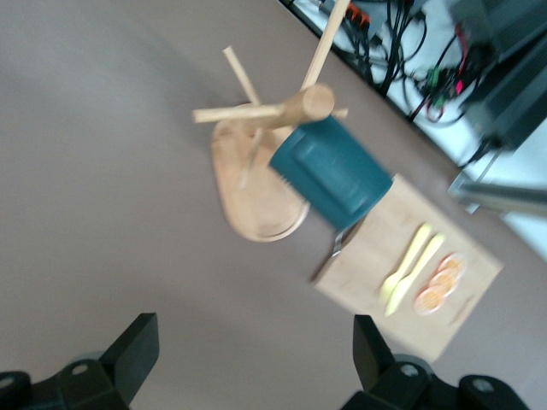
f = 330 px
- the rack at 257,201 vertical displacement from TCP boresight, wrist camera: up by 1.7 inches
- the cup at 333,171 L/R of the gripper: right
- gripper advance to level with the cup at 333,171: 5.1 inches
